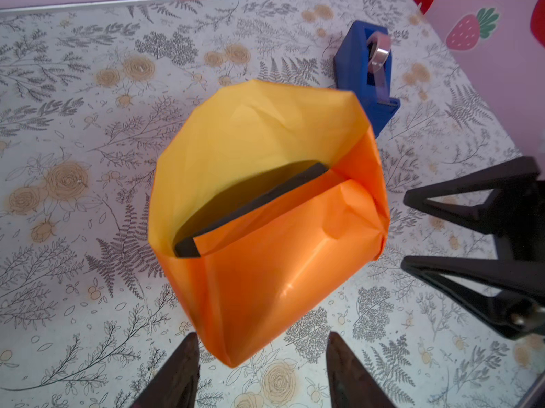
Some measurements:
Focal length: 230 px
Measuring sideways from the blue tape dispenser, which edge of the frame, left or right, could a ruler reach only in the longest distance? Left
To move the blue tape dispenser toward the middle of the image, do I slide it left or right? Left
